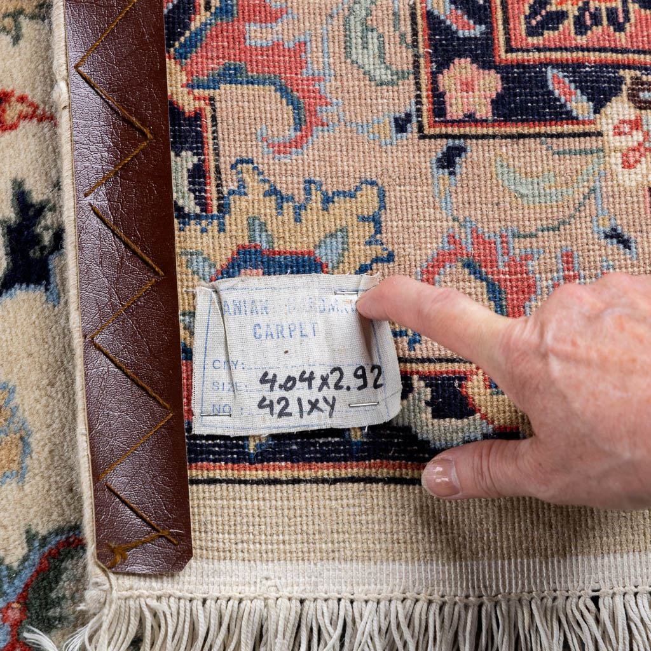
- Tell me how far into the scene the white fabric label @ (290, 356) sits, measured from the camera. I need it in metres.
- 0.37 metres
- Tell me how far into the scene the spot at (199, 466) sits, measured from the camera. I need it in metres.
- 0.37 metres
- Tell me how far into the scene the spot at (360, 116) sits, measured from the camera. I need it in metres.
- 0.38 metres
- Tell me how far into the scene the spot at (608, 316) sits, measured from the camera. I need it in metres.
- 0.32 metres
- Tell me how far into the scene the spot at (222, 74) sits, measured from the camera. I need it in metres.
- 0.38 metres
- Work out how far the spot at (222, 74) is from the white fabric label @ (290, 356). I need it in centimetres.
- 12 centimetres
